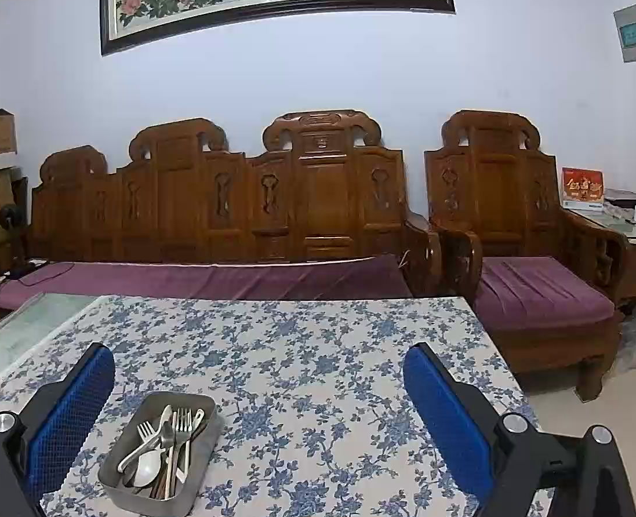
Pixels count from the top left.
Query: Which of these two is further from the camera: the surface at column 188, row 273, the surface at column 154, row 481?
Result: The surface at column 188, row 273 is the farther one.
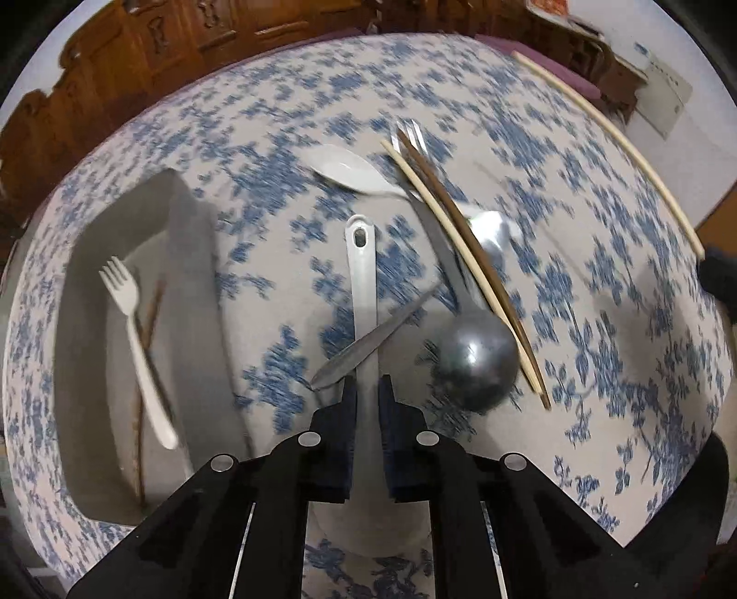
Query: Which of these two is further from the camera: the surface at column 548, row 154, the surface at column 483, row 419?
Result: The surface at column 548, row 154 is the farther one.
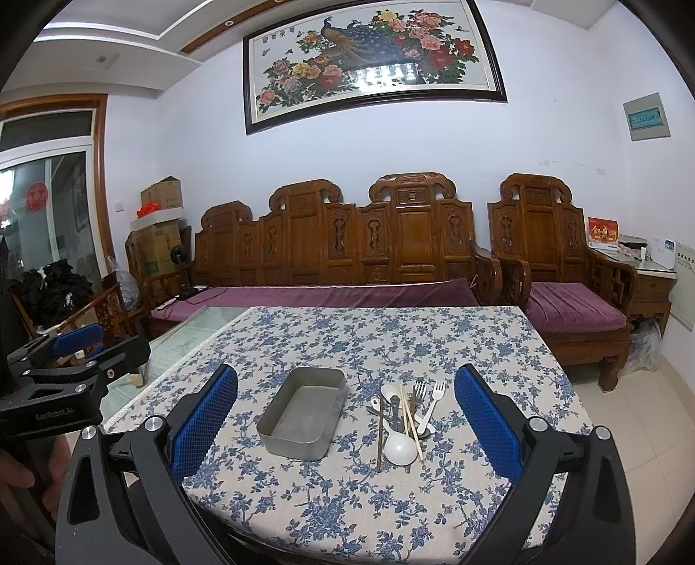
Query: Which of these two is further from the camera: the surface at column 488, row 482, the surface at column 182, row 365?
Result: The surface at column 182, row 365 is the farther one.
